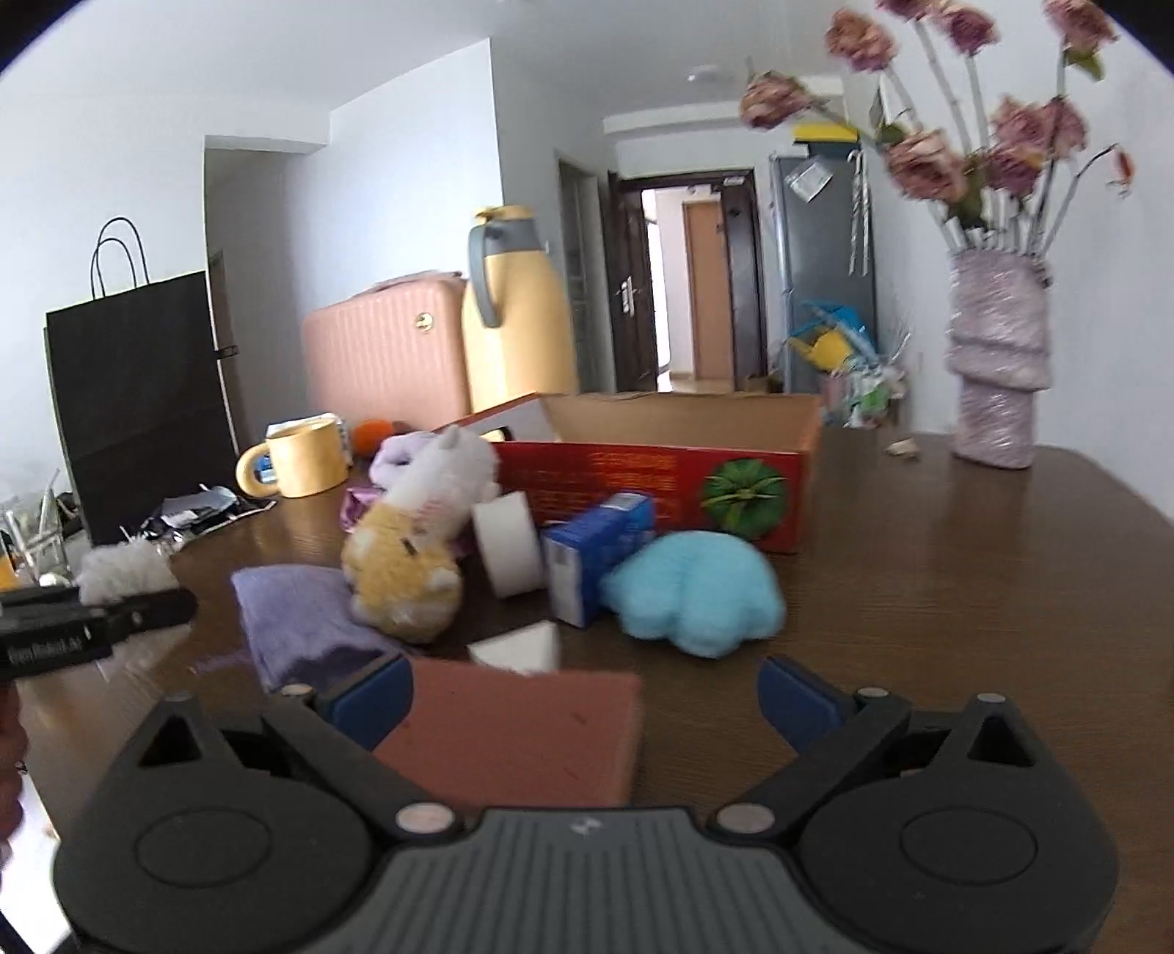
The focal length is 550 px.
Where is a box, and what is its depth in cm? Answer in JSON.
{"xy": [585, 548], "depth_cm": 27.9}
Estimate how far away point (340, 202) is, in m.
2.948
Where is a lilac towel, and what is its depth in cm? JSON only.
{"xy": [303, 634], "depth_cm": 24.2}
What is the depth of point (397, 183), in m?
2.767
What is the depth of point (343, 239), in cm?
305.5
